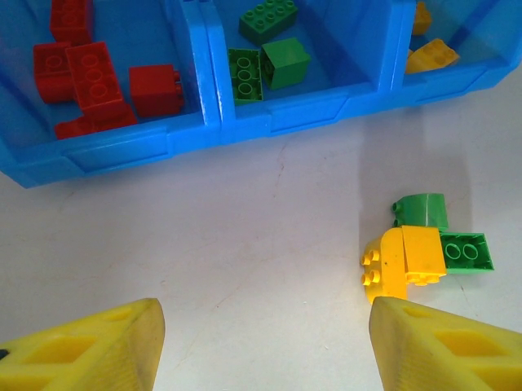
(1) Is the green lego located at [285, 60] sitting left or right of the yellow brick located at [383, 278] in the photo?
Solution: left
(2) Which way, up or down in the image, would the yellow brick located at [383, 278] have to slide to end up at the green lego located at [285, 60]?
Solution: up
